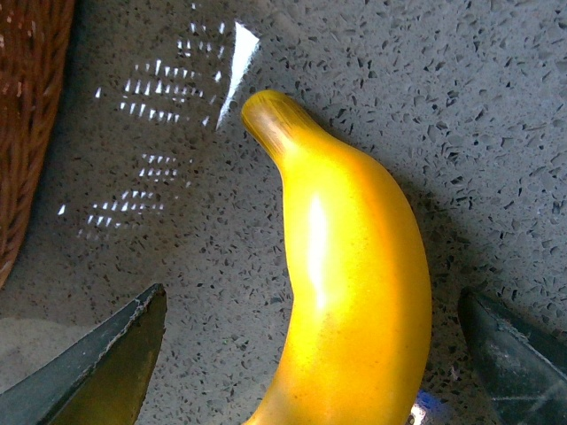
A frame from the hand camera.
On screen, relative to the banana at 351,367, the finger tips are higher.
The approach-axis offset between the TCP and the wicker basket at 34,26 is 71 mm.
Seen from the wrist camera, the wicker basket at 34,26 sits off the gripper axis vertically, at 66 mm up.
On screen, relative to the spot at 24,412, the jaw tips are higher.
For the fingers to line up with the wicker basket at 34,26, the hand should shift 100 mm to the left.
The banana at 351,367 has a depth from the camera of 80 mm.
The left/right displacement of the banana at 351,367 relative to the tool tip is 8 mm to the right.
